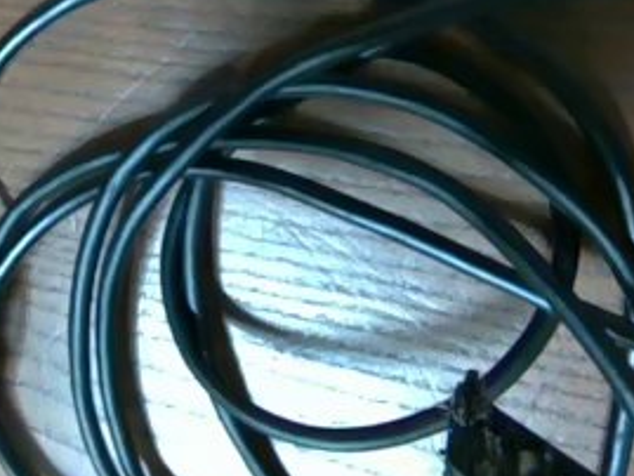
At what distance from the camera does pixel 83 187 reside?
0.157 meters

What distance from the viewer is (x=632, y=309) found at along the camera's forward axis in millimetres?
146

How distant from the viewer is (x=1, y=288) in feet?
0.544

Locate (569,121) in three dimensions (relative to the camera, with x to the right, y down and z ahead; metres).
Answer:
(0.044, -0.021, 0.146)

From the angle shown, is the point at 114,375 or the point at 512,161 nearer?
the point at 512,161

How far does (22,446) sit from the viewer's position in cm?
18.2

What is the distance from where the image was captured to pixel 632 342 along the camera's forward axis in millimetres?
142

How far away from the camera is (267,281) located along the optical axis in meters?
0.162

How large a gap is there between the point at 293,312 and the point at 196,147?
4.3 centimetres

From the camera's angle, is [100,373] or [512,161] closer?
[512,161]

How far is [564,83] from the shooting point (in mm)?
142

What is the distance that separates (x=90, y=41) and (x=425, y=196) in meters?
0.075

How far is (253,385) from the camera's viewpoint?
6.67 inches

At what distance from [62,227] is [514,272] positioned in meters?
0.094

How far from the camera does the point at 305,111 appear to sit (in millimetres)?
151

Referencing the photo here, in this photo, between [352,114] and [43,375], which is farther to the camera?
[43,375]

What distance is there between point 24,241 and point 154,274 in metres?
0.029

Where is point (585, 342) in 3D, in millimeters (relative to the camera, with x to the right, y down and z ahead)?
(44, 17, 139)

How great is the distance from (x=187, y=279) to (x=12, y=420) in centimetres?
6.3

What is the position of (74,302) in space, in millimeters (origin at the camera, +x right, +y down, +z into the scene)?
(-51, 14, 156)

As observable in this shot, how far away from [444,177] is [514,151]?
1.3 centimetres
